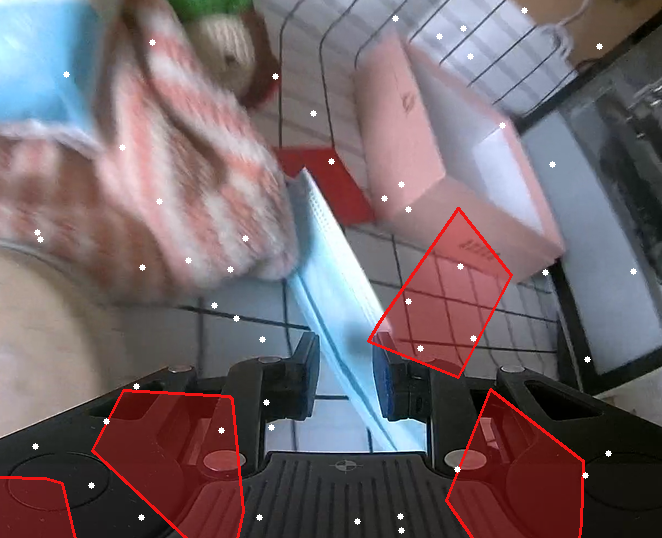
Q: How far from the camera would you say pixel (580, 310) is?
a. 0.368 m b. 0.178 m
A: a
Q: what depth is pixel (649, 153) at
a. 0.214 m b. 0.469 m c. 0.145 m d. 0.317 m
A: d
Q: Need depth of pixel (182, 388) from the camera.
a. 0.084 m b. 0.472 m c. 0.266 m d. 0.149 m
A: a
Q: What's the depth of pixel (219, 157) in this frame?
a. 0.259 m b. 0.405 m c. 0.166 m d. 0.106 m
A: c
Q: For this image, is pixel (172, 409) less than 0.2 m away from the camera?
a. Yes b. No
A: a
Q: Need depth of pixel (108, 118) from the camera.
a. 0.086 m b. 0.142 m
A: b
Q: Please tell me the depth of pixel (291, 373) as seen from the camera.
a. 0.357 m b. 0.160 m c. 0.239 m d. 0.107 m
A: d
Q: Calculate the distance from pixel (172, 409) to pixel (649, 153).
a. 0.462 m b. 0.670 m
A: a
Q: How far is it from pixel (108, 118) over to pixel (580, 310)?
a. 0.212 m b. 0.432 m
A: b
